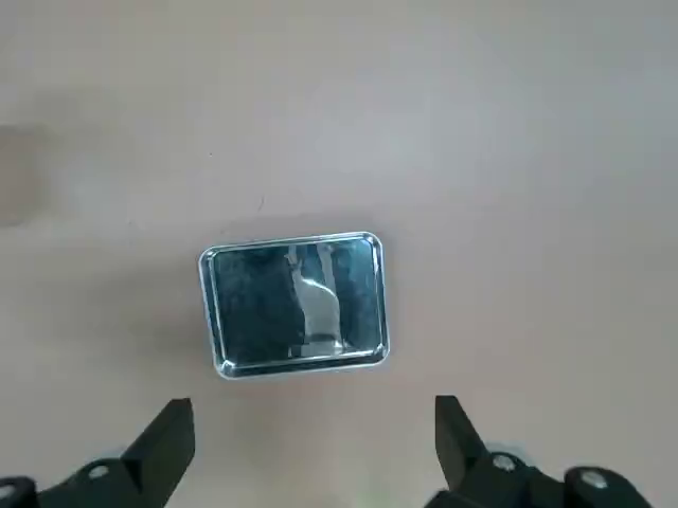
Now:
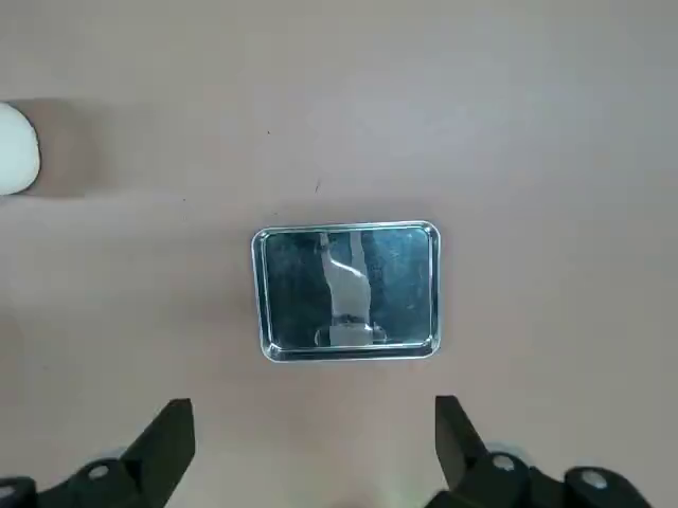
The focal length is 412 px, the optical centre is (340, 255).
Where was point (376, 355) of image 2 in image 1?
[329, 365]
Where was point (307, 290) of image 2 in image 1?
[258, 306]
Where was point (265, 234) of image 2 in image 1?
[212, 253]
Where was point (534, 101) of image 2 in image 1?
[461, 113]
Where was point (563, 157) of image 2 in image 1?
[491, 164]
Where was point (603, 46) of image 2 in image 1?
[518, 62]
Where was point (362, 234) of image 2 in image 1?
[308, 248]
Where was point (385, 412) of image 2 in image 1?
[343, 422]
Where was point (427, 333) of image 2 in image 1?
[378, 341]
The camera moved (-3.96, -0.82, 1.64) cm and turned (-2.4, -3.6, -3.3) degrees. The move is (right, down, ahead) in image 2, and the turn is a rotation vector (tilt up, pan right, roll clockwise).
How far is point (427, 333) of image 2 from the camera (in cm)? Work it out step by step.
In image 1: (378, 341)
Lens distortion: small
With the camera's turn undone = (378, 341) rotated by (2.4, 3.6, 3.3) degrees = (399, 326)
Shift in x = 399 - 427 = -28 px
Pixels from centre = 399 - 340 = 59 px
Depth = (focal length * move right - pixels from centre * move ahead) / shift = (412 * (-3.96) - 59 * 1.64) / (-28) = (-1631.52 - 96.76) / (-28) = -1728.28 / (-28) = 61.7 cm
